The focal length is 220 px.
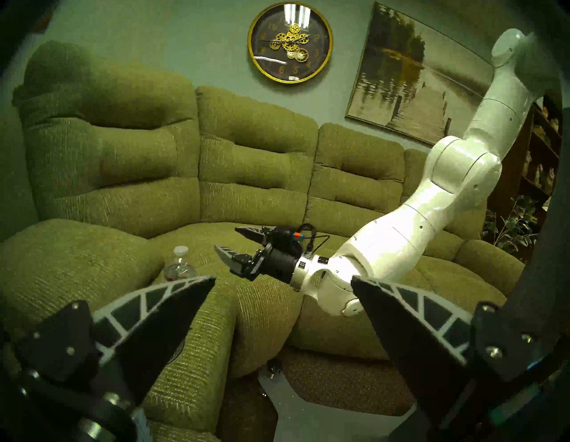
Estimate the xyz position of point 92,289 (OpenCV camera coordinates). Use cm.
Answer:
(-31.2, 11.4, 30.2)

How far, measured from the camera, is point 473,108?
1.49 metres

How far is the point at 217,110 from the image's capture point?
0.99m

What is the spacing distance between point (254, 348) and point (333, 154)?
42.83 inches

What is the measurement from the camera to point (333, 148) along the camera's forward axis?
127.6 centimetres

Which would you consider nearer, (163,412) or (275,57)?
(163,412)

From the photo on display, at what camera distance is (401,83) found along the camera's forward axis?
1.46 metres

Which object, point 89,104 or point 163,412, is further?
point 89,104

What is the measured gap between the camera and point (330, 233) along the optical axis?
1.30 meters

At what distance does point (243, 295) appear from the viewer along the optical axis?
0.62m

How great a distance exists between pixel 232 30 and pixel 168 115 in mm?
1083

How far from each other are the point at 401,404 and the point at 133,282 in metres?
1.07

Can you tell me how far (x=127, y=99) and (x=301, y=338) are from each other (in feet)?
3.63

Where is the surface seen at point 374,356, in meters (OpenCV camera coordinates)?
(0.426, 0.641, 0.935)

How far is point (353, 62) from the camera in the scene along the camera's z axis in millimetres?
1441

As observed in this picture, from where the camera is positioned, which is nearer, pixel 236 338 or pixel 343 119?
pixel 236 338

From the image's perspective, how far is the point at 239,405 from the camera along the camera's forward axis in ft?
2.17

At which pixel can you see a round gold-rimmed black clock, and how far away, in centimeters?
(290,41), 136.6 centimeters
